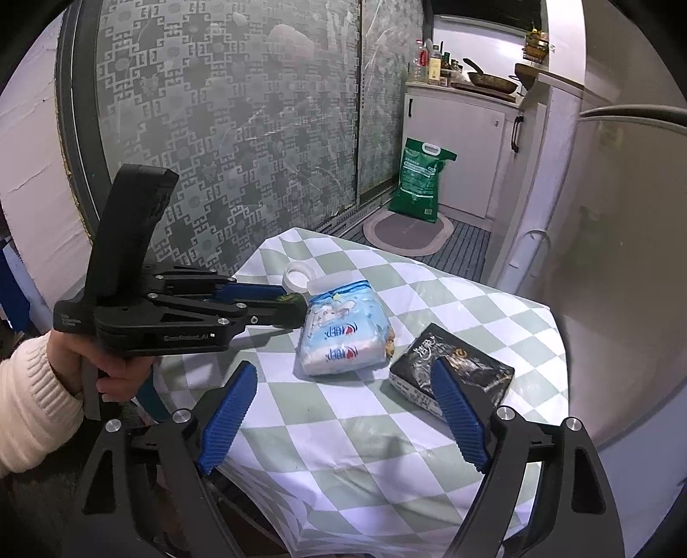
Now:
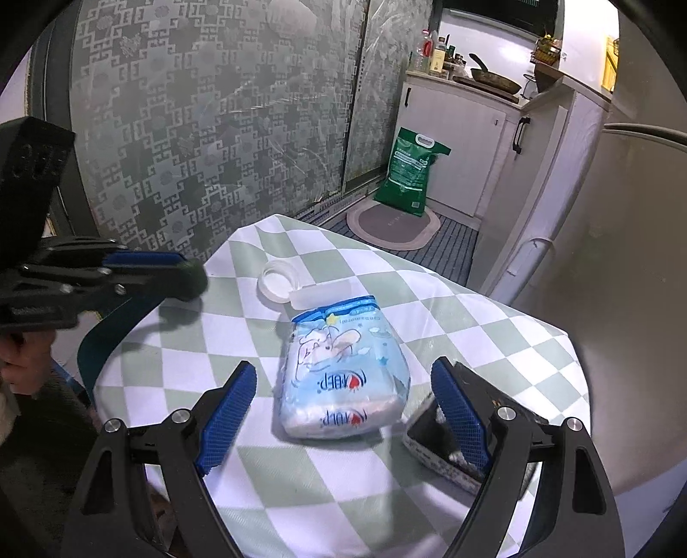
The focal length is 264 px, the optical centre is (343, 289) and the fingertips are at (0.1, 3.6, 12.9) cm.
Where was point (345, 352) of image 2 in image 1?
[344, 313]
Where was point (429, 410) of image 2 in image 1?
[407, 354]
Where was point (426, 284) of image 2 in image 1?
[414, 272]
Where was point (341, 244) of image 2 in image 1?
[347, 246]
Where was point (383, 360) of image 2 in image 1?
[369, 315]
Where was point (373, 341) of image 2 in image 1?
[364, 305]
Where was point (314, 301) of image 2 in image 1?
[324, 286]
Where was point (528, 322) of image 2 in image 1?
[505, 297]
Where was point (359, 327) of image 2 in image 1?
[355, 298]
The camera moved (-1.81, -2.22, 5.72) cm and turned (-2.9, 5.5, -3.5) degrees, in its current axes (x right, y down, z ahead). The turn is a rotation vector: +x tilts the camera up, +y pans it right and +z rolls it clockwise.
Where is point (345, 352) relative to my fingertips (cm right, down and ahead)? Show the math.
Match in image 1: (344, 313)
Lens distortion: small
Corrected for the turn = (344, 313) rotated by (2.9, -5.5, 3.5) degrees = (318, 299)
Disparity in y = 299 - 352 = -53 px
Pixels from centre = 299 - 289 = 10 px
Depth = (focal length * move down - pixels from centre * move ahead) / disparity = (264 * (-2.22) - 10 * 5.72) / (-53) = (-586.08 - 57.2) / (-53) = -643.28 / (-53) = 12.1 cm
Right of the camera = (x - centre x) * depth / focal length = (345 - 343) * 12.1 / 264 = 0.1 cm
Down from the camera = (y - centre y) * depth / focal length = (352 - 289) * 12.1 / 264 = 2.9 cm
From the fingertips = (right, down, depth) - fingertips = (0.1, 2.9, 12.1) - (0.1, 3.6, 12.9) = (0.0, -0.7, -0.8) cm
Would the fingertips close on that exact spot? yes
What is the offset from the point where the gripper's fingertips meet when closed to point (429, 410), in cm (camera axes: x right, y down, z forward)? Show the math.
Match in image 1: (407, 354)
Lens distortion: too large to triangulate
Depth by eye: about 11.0 cm
Right of the camera: about 4.1 cm
Down from the camera: about 5.7 cm
From the fingertips = (right, down, depth) - fingertips = (4.1, 5.7, 11.0) - (0.1, 3.6, 12.9) = (4.0, 2.1, -1.9) cm
Would the fingertips close on that exact spot? maybe
